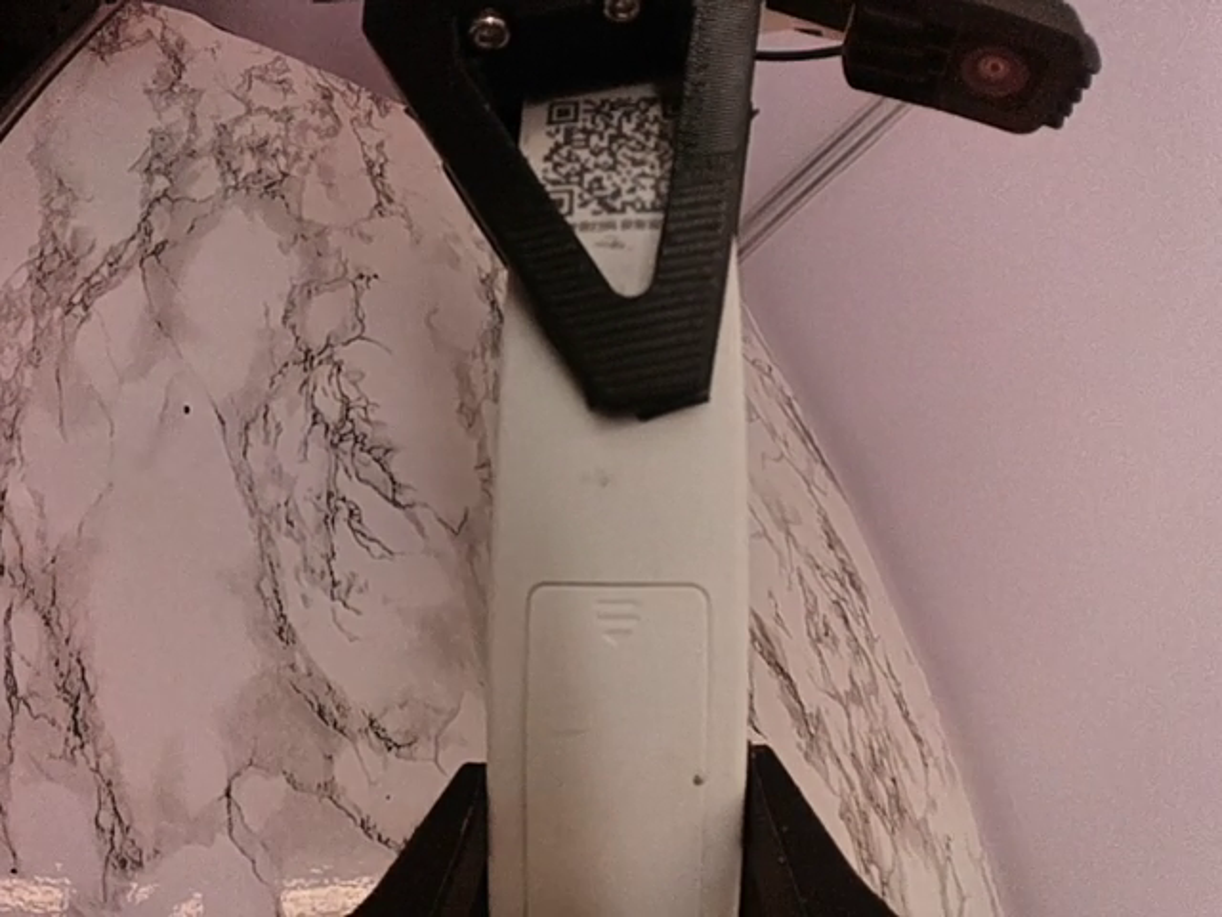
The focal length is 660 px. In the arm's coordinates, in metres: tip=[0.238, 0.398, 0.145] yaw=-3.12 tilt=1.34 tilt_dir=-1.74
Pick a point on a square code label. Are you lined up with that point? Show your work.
Square code label: pixel (611, 153)
Where the gripper would land if it went straight down: (610, 783)
Offset right in the picture ~ -0.045 m
Offset up in the picture ~ 0.069 m
Picture right, in the arm's axes = (cos(yaw), sin(yaw)) = (cos(-3.12), sin(-3.12)) = (-1.000, -0.022)
Picture up, in the arm's axes = (-sin(yaw), cos(yaw)) = (0.022, -1.000)
Move = offset right * picture right + offset up * picture up = -0.045 * (-1.000, -0.022) + 0.069 * (0.022, -1.000) = (0.047, -0.068) m
Goal = tip + move = (0.238, 0.398) + (0.047, -0.068) = (0.285, 0.330) m
Distance to move = sqrt(0.047**2 + (-0.068)**2) = 0.083 m
Lined up (within 0.02 m)? 0.083 >= 0.02, so no
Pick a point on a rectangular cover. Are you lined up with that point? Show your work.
Rectangular cover: pixel (615, 711)
Where the gripper would land if it went straight down: (610, 783)
Offset right in the picture ~ -0.014 m
Offset up in the picture ~ 0.003 m
Picture right, in the arm's axes = (cos(yaw), sin(yaw)) = (cos(-3.12), sin(-3.12)) = (-1.000, -0.022)
Picture up, in the arm's axes = (-sin(yaw), cos(yaw)) = (0.022, -1.000)
Move = offset right * picture right + offset up * picture up = -0.014 * (-1.000, -0.022) + 0.003 * (0.022, -1.000) = (0.014, -0.003) m
Goal = tip + move = (0.238, 0.398) + (0.014, -0.003) = (0.252, 0.395) m
Distance to move = sqrt(0.014**2 + (-0.003)**2) = 0.014 m
Lined up (within 0.02 m)? 0.014 < 0.02, so yes
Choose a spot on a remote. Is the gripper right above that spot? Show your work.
Remote: pixel (615, 554)
Where the gripper would land if it went straight down: (610, 783)
Offset right in the picture ~ -0.021 m
Offset up in the picture ~ 0.020 m
Picture right, in the arm's axes = (cos(yaw), sin(yaw)) = (cos(-3.12), sin(-3.12)) = (-1.000, -0.022)
Picture up, in the arm's axes = (-sin(yaw), cos(yaw)) = (0.022, -1.000)
Move = offset right * picture right + offset up * picture up = -0.021 * (-1.000, -0.022) + 0.020 * (0.022, -1.000) = (0.021, -0.020) m
Goal = tip + move = (0.238, 0.398) + (0.021, -0.020) = (0.259, 0.378) m
Distance to move = sqrt(0.021**2 + (-0.020)**2) = 0.029 m
Lined up (within 0.02 m)? 0.029 >= 0.02, so no
